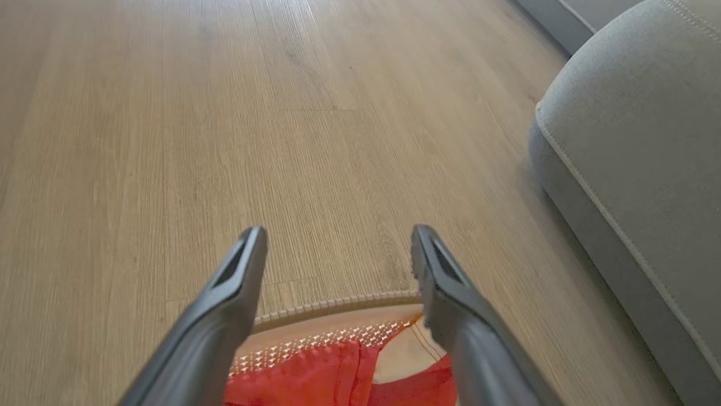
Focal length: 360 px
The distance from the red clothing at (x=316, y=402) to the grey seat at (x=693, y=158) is 47 centimeters.
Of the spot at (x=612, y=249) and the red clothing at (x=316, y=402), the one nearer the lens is the red clothing at (x=316, y=402).
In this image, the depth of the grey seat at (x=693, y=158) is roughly 40 centimeters.
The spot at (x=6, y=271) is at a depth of 39 centimeters.
